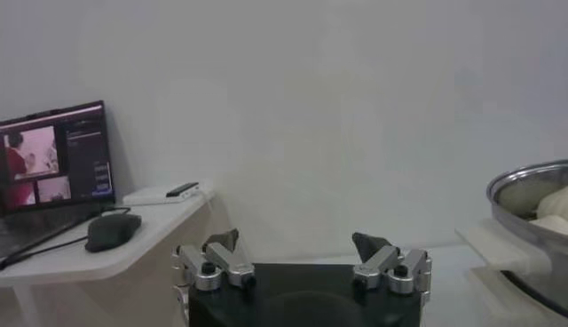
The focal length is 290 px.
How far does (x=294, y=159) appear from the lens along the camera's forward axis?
2.182 feet

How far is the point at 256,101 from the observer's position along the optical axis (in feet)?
2.150

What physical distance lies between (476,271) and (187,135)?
2.013ft

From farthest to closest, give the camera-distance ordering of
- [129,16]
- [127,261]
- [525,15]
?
[129,16] > [525,15] > [127,261]

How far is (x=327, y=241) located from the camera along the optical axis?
687 mm

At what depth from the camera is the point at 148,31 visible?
0.667 meters

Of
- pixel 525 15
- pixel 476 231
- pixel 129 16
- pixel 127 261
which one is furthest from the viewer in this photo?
pixel 129 16

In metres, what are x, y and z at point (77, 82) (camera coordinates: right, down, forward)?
(-0.517, -0.205, 0.719)

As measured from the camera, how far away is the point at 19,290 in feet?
2.785

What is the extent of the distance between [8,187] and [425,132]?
102.9cm

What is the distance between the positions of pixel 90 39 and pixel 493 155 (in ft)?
3.105

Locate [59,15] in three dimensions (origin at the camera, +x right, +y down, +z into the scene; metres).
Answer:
(-0.545, -0.358, 0.695)

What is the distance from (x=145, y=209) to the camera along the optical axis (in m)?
0.616

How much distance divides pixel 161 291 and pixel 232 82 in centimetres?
59.9

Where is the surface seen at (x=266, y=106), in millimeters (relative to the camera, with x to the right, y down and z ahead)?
(-42, -131, 654)

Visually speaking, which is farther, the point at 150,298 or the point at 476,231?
the point at 150,298

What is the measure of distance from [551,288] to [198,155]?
643 millimetres

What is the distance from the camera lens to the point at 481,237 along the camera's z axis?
304 mm

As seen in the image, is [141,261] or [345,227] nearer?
[345,227]

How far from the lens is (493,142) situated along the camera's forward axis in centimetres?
59.1

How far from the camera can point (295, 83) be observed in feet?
2.082

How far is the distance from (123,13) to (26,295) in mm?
845

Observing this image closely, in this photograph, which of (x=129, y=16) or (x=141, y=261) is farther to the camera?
(x=141, y=261)
